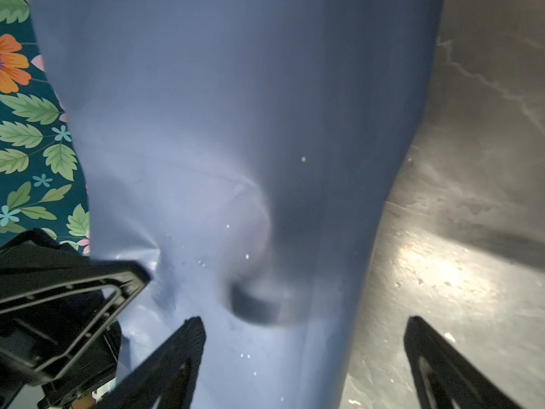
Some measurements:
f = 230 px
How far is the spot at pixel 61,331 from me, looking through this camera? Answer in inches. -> Roughly 6.1 in from the viewpoint.
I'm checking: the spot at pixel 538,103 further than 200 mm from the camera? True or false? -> false
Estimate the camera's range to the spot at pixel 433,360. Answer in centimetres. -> It's 7.4 cm away.
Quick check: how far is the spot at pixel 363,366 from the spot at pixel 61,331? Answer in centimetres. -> About 19.9 cm.
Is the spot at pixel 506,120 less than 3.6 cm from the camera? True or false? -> false
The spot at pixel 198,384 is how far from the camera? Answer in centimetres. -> 16.4 cm from the camera.
